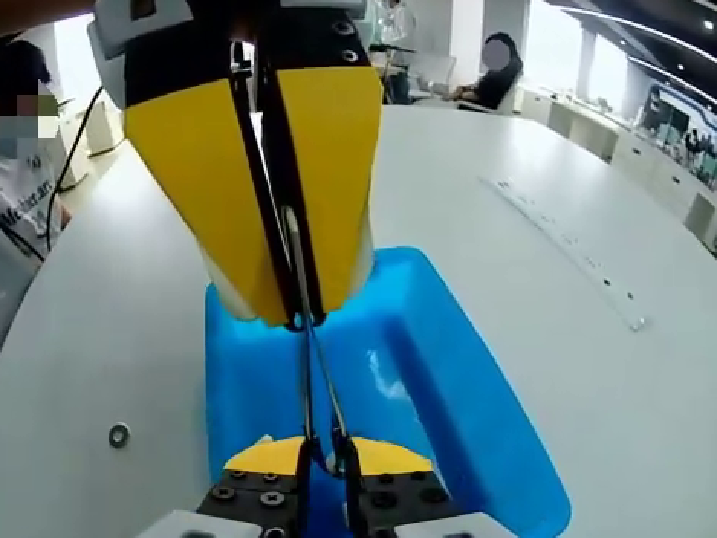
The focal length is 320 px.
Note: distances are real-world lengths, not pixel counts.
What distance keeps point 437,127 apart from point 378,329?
21.92 inches

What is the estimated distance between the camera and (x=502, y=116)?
2.783 ft

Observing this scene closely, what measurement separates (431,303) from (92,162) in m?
4.285

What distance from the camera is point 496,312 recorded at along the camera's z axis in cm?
22.5

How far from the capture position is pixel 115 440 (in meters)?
0.125

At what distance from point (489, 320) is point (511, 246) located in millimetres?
111

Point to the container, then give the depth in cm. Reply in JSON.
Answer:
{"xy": [451, 395], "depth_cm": 15.5}

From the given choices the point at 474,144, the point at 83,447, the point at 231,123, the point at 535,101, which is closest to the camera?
the point at 231,123

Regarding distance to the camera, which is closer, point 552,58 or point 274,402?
point 274,402

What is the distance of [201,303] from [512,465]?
219 millimetres

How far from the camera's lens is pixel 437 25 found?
122.50 inches

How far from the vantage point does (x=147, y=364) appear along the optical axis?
17.0cm

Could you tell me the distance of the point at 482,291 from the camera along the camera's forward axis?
242 mm

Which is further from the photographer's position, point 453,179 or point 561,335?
point 453,179

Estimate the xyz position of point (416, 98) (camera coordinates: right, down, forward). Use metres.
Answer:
(0.573, -1.618, 2.737)

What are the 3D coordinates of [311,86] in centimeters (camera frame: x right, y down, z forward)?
(-0.8, -3.4, 5.3)

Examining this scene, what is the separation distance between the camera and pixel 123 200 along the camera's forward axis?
0.344 metres

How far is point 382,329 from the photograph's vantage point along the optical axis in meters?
0.203
